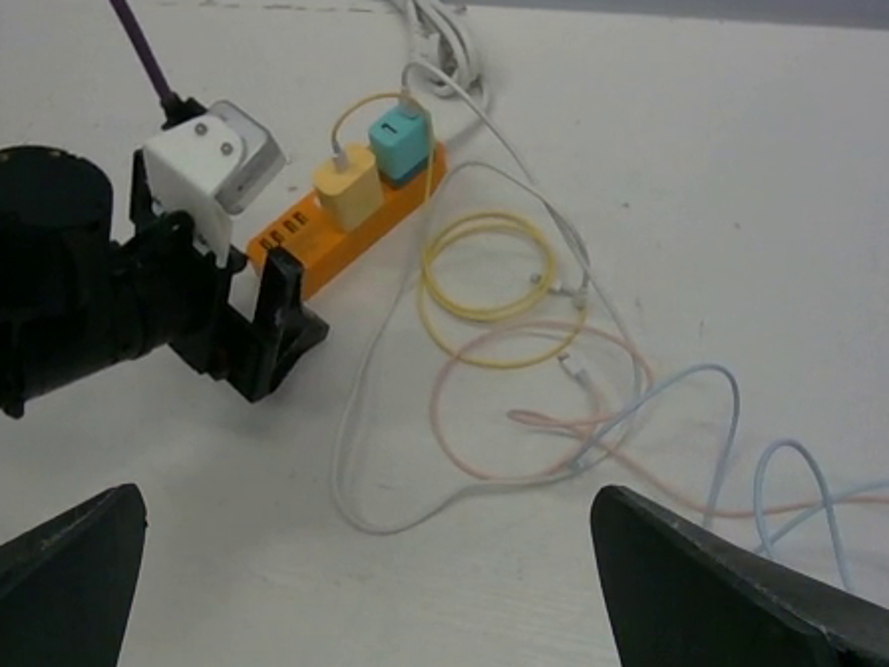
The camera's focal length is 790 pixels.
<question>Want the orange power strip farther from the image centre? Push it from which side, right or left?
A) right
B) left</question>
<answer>A</answer>
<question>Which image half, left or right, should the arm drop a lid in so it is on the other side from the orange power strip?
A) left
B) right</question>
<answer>B</answer>
